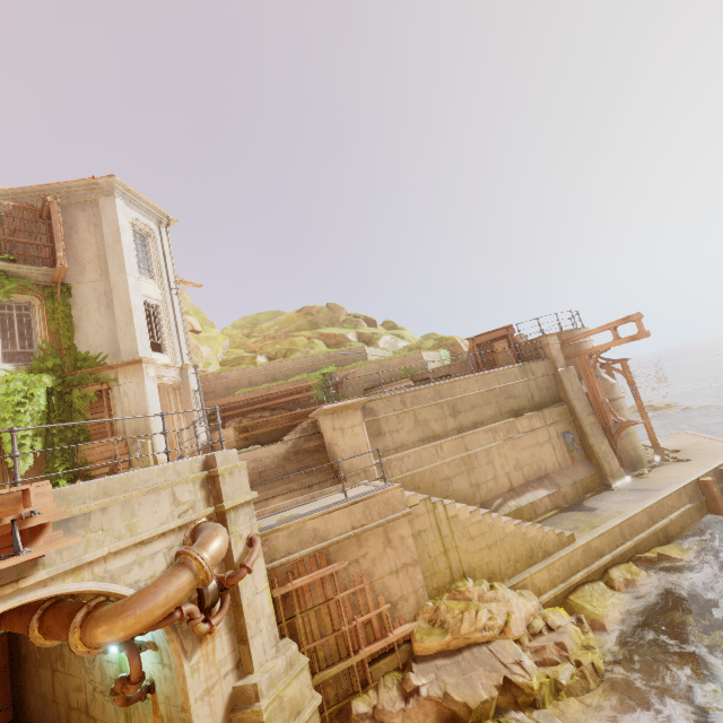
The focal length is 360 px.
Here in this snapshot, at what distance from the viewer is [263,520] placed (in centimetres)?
938

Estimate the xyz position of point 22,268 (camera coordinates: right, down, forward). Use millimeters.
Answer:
(-13418, -3684, 14289)

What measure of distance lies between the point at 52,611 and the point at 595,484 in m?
17.5

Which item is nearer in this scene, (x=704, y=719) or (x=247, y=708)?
(x=247, y=708)

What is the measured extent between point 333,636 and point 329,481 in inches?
158

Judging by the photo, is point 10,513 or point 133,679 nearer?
point 10,513

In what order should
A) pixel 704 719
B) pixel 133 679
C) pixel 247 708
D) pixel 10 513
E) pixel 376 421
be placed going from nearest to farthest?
pixel 10 513 < pixel 133 679 < pixel 247 708 < pixel 704 719 < pixel 376 421

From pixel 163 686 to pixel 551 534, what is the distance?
1026cm

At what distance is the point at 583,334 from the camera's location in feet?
53.7

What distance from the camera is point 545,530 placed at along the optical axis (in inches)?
426

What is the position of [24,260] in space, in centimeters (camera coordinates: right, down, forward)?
(-1436, -430, 1539)

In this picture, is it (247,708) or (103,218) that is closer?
(247,708)

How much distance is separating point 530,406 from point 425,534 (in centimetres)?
883

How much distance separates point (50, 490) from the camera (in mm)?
4520

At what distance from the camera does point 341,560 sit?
27.5ft

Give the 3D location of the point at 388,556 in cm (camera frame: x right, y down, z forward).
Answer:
(65, 476, 883)

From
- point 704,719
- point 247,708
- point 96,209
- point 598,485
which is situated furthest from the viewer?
point 96,209

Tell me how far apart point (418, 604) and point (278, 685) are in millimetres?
3698

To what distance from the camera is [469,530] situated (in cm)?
989

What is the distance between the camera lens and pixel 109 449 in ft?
46.3

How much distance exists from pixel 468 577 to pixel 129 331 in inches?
607

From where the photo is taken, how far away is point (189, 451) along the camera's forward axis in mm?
16734

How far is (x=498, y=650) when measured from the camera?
8.30 metres
